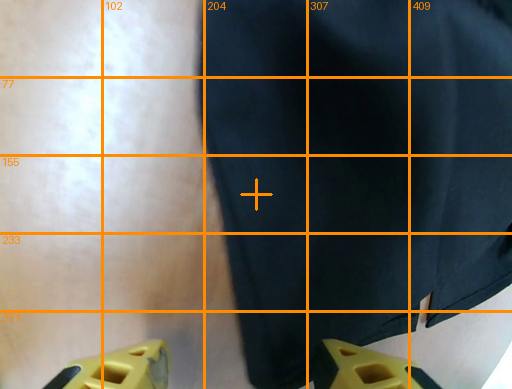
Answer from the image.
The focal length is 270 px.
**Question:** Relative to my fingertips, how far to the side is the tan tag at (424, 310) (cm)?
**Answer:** Right: 10.8 centimetres

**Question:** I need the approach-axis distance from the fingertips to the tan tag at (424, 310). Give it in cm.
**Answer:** 3.2 centimetres

